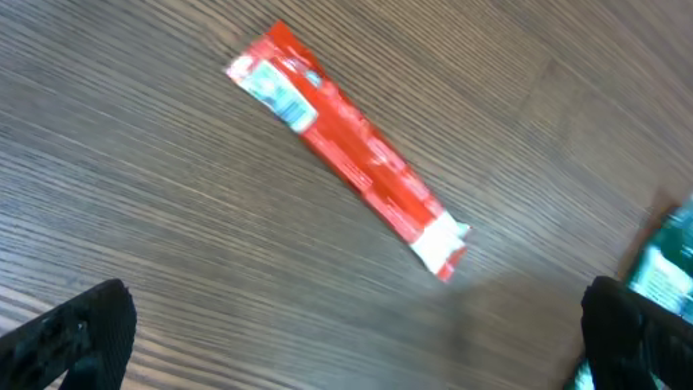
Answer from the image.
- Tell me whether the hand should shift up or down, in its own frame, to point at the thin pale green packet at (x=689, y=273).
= down
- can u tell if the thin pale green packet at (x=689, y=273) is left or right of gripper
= right
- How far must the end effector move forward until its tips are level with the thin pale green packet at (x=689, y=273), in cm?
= 17.6
